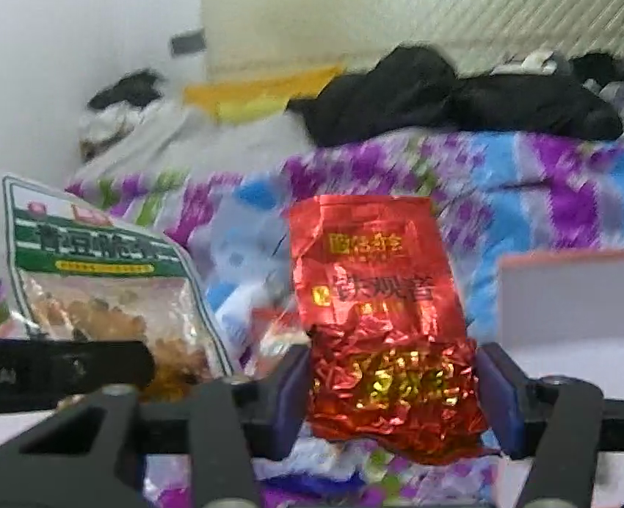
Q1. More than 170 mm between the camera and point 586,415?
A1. no

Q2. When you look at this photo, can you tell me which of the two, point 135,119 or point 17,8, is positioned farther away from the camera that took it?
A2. point 135,119

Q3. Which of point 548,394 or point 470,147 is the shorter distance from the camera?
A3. point 548,394

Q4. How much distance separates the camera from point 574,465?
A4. 64 mm

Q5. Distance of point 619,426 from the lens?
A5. 80 mm

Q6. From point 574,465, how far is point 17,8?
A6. 2054 mm

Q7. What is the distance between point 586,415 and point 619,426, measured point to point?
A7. 9 mm

